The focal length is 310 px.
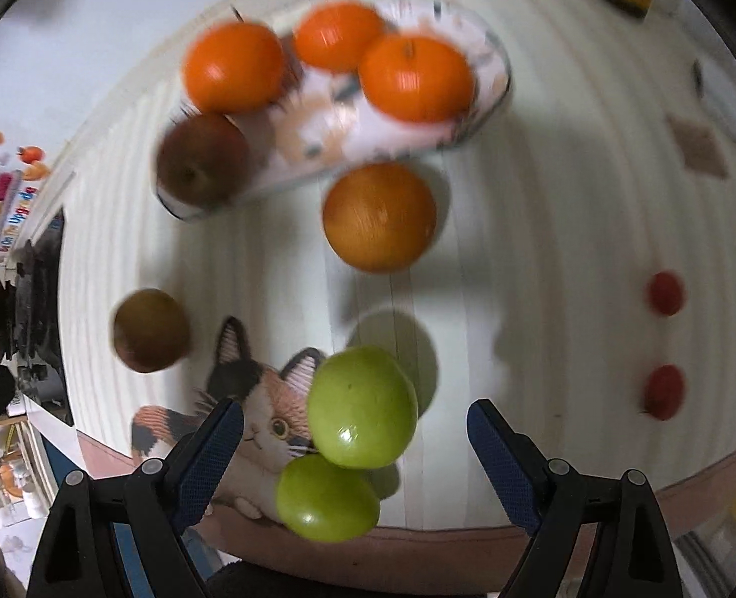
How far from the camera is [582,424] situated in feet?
0.456

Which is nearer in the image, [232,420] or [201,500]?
[201,500]

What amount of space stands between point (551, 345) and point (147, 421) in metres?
0.348

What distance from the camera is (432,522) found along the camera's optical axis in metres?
0.159

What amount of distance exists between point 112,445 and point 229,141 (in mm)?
390

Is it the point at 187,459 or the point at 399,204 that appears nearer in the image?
the point at 187,459

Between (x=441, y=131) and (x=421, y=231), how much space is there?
6.6 cm

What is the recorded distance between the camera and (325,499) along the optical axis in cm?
13.5

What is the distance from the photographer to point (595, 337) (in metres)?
0.141

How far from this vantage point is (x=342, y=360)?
0.457 ft

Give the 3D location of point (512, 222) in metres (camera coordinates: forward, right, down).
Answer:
(0.157, 0.081, -0.043)

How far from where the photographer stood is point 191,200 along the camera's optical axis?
0.554ft

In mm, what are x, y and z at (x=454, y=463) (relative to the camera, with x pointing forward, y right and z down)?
(159, 52, 96)

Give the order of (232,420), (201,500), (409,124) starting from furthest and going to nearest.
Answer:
(409,124), (232,420), (201,500)

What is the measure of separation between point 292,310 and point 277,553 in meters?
0.212

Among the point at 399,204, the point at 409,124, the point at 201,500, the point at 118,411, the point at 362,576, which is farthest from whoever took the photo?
the point at 118,411

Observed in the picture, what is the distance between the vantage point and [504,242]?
15.8 centimetres

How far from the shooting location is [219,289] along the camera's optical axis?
20.9 cm

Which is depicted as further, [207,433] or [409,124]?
[409,124]

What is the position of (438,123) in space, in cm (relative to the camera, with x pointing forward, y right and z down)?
(14.3, 3.8, -9.4)

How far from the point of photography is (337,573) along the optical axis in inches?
6.87

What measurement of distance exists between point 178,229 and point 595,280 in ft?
1.012

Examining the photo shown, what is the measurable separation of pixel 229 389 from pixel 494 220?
0.208 meters
